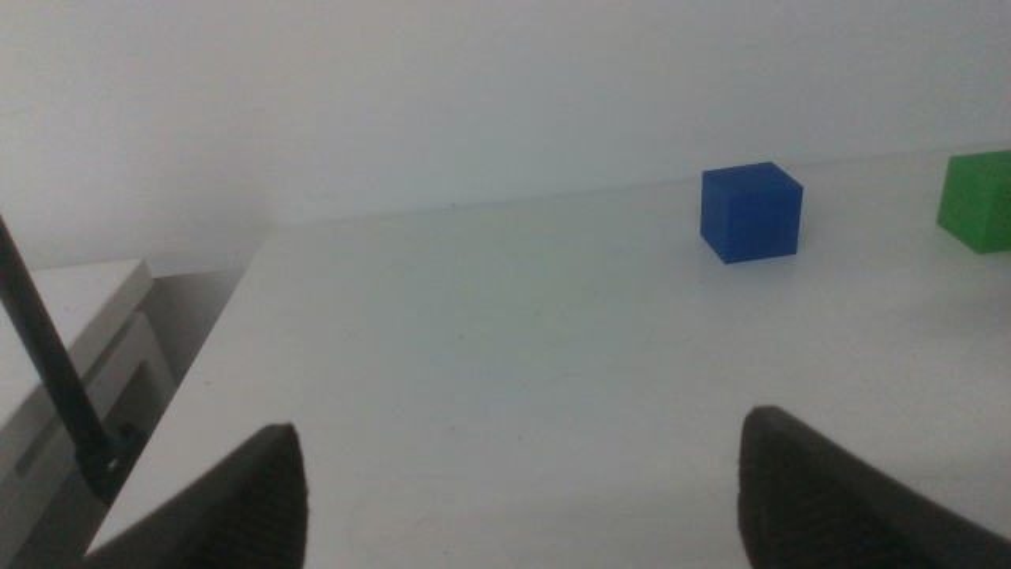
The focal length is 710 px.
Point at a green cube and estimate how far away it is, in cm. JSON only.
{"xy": [980, 201], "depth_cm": 47.2}
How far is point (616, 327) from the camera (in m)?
0.456
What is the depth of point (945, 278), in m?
0.460
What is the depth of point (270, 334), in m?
0.500
